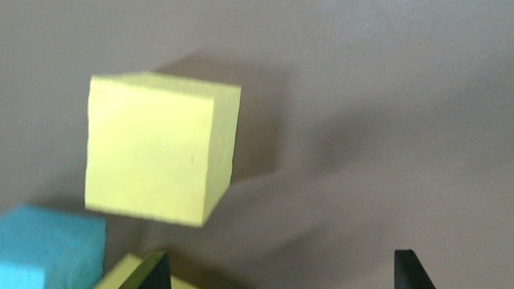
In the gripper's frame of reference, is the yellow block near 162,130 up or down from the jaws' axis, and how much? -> up 5.1 cm
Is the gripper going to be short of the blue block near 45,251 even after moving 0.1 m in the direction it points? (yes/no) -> no
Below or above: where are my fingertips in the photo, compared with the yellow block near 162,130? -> below
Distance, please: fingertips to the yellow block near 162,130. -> 8.1 cm
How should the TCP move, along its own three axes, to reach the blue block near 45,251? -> left 13.5 cm; down 2.1 cm; forward 4.7 cm
